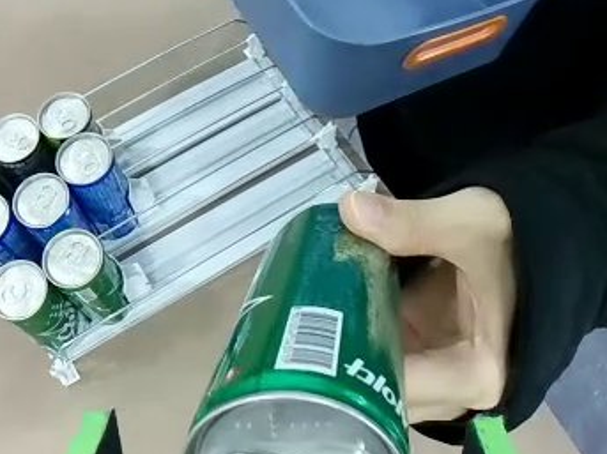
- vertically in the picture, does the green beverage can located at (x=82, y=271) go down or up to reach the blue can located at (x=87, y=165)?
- up
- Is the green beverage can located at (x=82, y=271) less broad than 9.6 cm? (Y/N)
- Y
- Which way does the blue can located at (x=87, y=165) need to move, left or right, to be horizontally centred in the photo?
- right
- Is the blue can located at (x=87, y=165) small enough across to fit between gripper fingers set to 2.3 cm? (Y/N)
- N
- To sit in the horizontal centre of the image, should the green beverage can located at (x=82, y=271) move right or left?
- right
